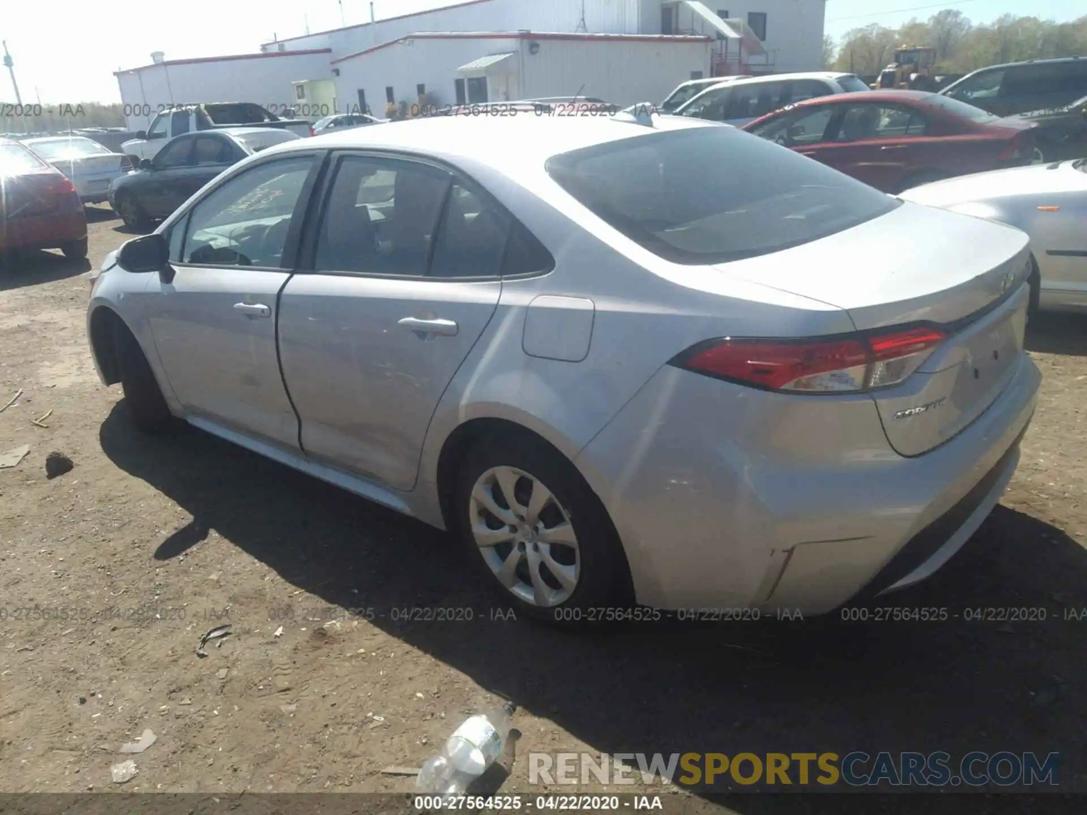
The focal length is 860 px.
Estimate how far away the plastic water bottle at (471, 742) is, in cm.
236.7
